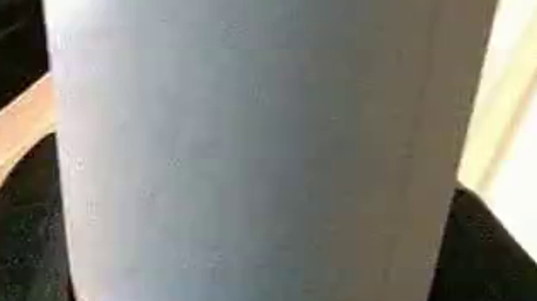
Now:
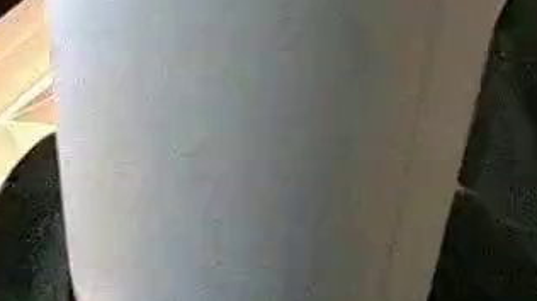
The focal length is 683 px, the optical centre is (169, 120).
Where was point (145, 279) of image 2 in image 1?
moved
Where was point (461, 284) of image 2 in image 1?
on the gripper
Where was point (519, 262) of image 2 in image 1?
on the gripper
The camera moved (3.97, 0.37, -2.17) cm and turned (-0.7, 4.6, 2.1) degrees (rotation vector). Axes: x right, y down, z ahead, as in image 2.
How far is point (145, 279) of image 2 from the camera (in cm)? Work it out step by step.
Same point in image 1: it moved, so can't triangulate
Depth by eye: about 6.2 cm
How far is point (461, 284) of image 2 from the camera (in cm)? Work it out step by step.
Same point in image 1: it moves with the camera, so can't triangulate
Depth by eye: about 7.1 cm
